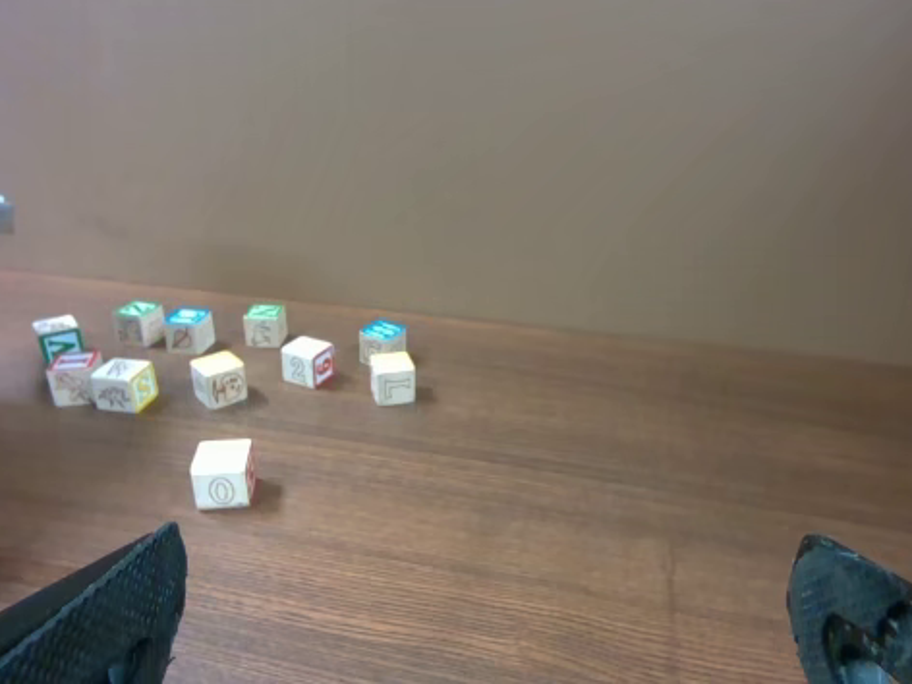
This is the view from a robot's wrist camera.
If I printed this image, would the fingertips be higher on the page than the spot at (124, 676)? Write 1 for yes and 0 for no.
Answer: 1.
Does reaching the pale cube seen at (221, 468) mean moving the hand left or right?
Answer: I'm going with left.
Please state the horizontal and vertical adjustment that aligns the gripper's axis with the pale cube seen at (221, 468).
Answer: It's 0.155 m left and 0.148 m down in the gripper's frame.
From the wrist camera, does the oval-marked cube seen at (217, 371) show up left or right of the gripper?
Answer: Left, that's it.
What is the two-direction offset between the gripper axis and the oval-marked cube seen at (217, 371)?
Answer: You'd move 0.201 m left and 0.144 m down.
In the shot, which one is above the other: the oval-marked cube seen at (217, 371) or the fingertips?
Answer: The oval-marked cube seen at (217, 371) appears above the fingertips in the shot.
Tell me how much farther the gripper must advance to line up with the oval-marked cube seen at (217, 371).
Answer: Still 0.332 m.
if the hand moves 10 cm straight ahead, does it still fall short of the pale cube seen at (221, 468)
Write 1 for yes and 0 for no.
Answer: 1
